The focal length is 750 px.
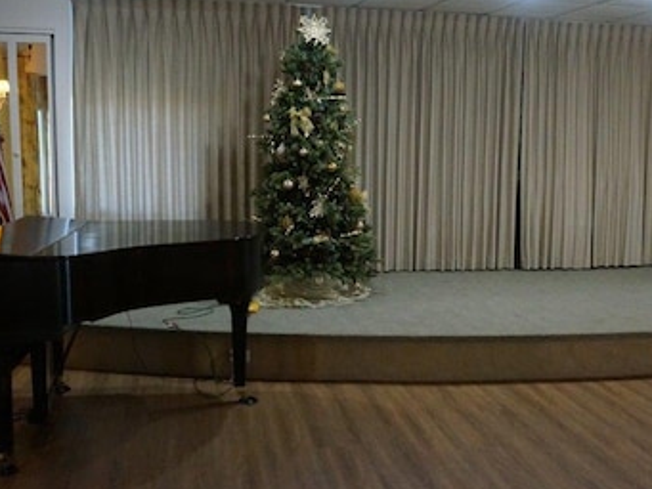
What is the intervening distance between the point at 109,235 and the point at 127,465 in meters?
1.31

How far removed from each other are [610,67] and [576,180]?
124 cm

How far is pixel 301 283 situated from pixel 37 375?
7.36 ft

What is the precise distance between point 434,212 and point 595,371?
282cm

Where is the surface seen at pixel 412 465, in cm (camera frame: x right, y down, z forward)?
(43, 109, 370)

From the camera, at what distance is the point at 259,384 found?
16.5 feet

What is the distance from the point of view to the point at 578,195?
7.75 m

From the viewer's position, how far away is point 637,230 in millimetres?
7908

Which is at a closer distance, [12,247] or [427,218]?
[12,247]

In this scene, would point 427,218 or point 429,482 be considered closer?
point 429,482

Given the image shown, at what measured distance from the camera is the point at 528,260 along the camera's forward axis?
25.3 feet

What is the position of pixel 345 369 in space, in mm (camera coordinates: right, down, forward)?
(134, 835, 5032)

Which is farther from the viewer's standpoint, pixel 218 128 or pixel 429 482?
pixel 218 128

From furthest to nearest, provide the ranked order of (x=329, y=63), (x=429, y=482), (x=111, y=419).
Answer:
(x=329, y=63)
(x=111, y=419)
(x=429, y=482)

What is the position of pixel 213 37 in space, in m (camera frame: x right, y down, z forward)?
(-1.02, -1.90, 6.95)

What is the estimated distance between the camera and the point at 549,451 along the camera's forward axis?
383cm

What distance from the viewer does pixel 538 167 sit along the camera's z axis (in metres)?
7.64

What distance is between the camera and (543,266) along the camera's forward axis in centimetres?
775

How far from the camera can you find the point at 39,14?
663 cm

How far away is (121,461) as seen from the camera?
3.83 metres

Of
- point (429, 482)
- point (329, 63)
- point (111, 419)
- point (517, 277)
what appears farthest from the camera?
point (517, 277)

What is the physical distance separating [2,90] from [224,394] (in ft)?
12.7

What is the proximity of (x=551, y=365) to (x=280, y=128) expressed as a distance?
2.74 m
